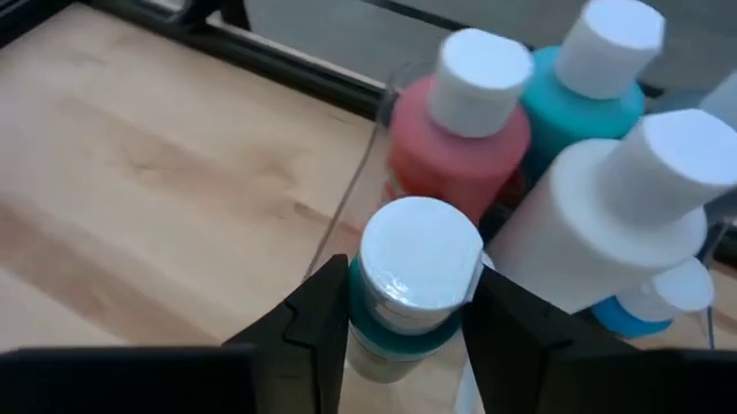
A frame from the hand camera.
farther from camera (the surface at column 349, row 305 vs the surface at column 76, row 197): The surface at column 76, row 197
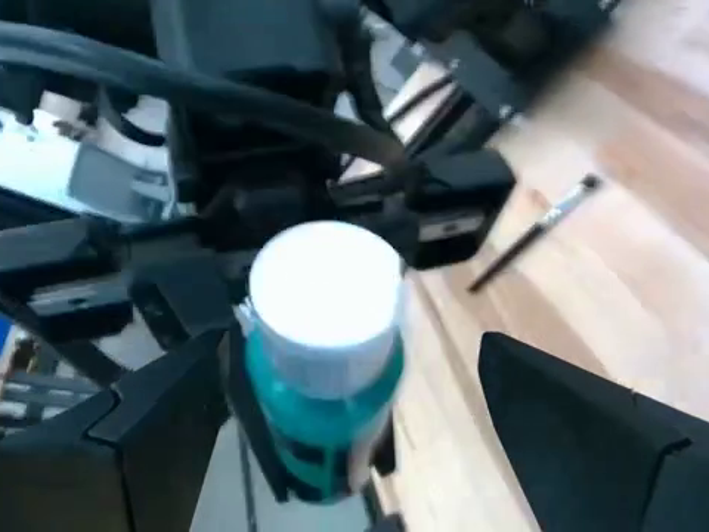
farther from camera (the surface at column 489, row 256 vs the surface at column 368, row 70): The surface at column 489, row 256
